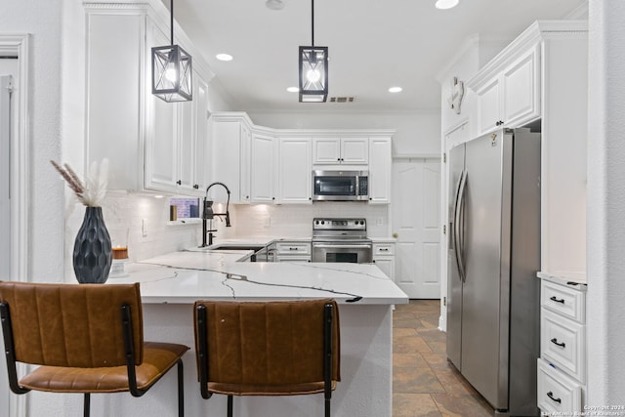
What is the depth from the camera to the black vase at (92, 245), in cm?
158.3
